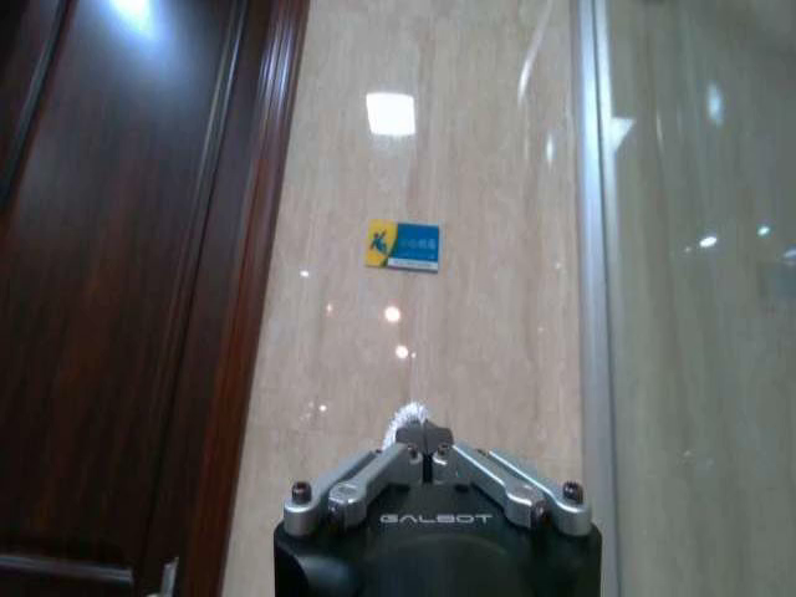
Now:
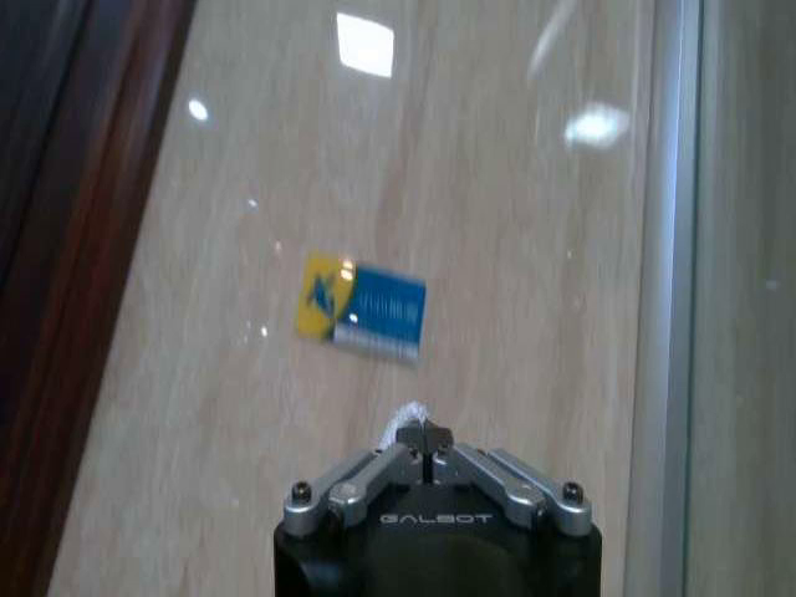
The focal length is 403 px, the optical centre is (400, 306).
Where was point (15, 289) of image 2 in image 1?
[205, 282]
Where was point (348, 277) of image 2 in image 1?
[393, 232]
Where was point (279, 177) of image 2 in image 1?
[348, 184]
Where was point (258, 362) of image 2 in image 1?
[346, 286]
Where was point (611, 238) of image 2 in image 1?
[554, 179]
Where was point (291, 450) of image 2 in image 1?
[370, 330]
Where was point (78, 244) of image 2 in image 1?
[248, 238]
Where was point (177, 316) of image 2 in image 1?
[300, 269]
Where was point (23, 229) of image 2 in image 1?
[204, 252]
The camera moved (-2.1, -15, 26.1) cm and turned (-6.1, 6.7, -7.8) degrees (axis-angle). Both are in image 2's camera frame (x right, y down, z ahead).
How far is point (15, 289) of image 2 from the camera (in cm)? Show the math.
Same point in image 1: (205, 282)
Lens distortion: small
Corrected for the turn = (205, 282) rotated by (6.1, -6.7, 7.8) degrees = (148, 203)
Shift in x = 148 - 15 = 133 px
Pixels from centre = 148 - 400 = -252 px
Depth = (focal length × move right - pixels from centre × move ahead) / shift = (403 × (-2.1) - (-252) × 26.1) / 133 = (-846.3 - (-6577.2)) / 133 = 5730.9 / 133 = 43.1 cm
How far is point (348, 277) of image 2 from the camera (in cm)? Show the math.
Same point in image 1: (393, 232)
Lens distortion: small, but non-square pixels can throw off triangulation
Depth by eye ≈ 39.5 cm
